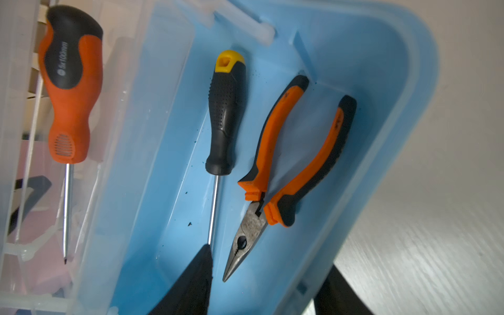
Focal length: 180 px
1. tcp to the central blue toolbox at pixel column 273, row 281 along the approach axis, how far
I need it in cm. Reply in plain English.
Counting only the direction the gripper points, the central blue toolbox at pixel column 273, row 281 is ahead of the jaw tips by 2.4 cm.
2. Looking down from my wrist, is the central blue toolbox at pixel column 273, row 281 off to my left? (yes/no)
no
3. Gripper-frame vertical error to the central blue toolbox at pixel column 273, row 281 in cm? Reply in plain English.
On the wrist cam picture, the central blue toolbox at pixel column 273, row 281 is away from where the fingers aim, vertically, by 6.3 cm down.
